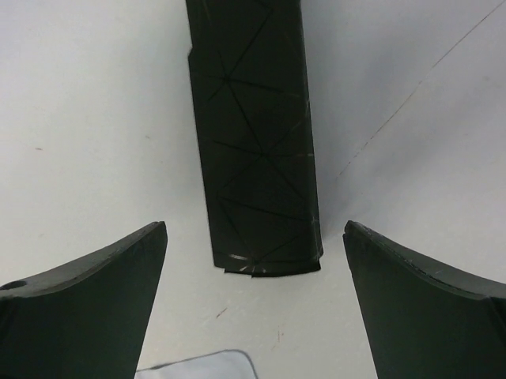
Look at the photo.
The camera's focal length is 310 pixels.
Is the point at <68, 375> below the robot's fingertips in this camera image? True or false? True
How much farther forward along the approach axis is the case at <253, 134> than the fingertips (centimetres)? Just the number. 3.2
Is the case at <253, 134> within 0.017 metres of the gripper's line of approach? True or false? False
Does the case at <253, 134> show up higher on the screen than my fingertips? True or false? True
